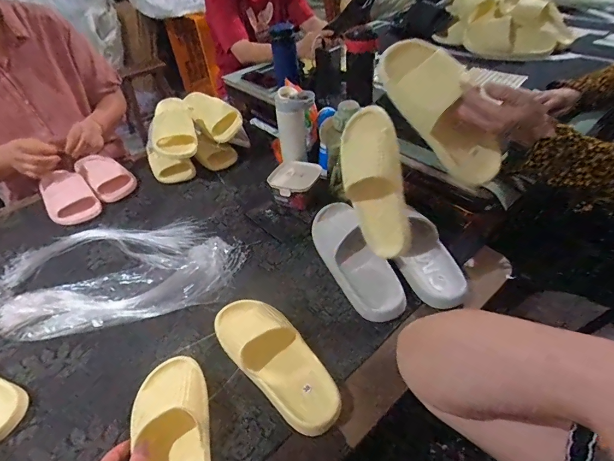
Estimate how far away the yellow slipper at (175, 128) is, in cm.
93.7
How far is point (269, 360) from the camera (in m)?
0.51
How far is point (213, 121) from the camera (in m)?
0.97
